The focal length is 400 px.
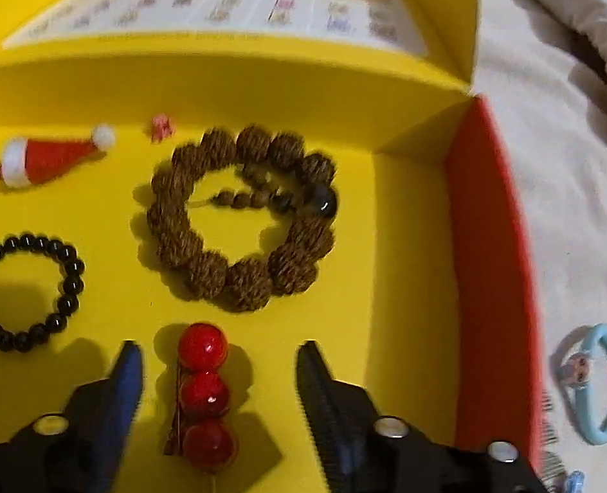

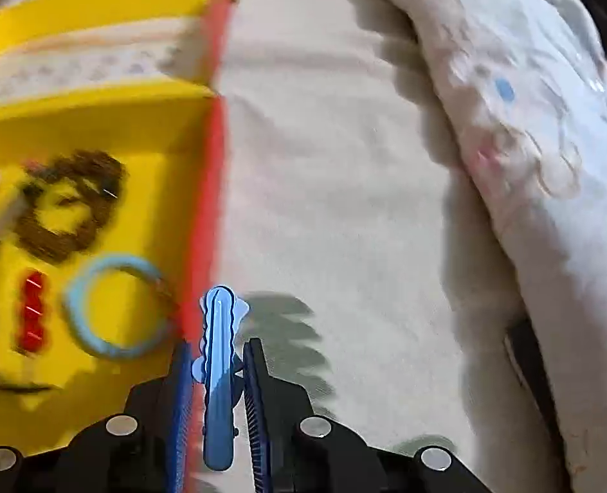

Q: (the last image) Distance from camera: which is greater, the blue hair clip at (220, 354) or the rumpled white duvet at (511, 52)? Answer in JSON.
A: {"result": "rumpled white duvet"}
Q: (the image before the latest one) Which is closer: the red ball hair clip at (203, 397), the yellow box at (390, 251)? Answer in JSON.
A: {"result": "red ball hair clip"}
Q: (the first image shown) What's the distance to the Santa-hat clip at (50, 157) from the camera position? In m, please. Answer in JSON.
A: {"result_m": 0.180}
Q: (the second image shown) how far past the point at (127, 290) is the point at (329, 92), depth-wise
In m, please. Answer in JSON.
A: {"result_m": 0.118}
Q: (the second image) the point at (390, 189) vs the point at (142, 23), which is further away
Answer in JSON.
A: {"result": "point at (142, 23)"}
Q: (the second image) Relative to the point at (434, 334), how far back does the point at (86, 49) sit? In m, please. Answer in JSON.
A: {"result_m": 0.089}
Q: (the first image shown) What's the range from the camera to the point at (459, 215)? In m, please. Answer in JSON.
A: {"result_m": 0.189}
